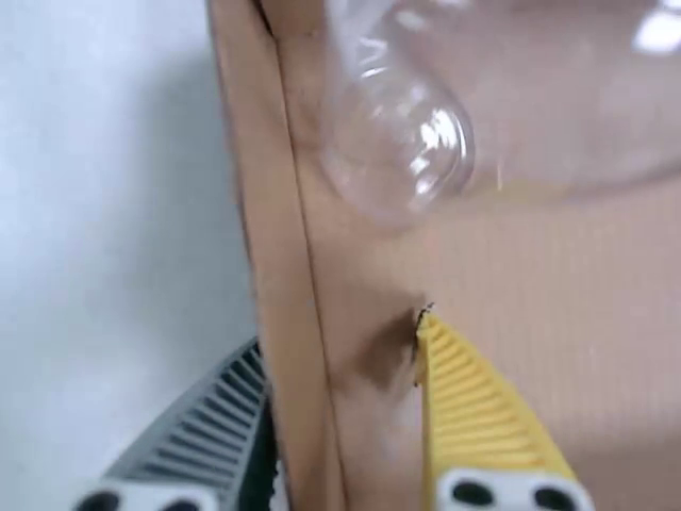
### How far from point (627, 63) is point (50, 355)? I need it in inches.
~8.2in

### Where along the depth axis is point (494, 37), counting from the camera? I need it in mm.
It's 146mm away.

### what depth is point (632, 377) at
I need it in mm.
It's about 148mm away.

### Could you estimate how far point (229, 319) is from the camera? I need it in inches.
Around 6.3in.

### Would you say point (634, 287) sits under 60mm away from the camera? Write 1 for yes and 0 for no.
0

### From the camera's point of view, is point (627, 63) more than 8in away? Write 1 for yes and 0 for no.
0

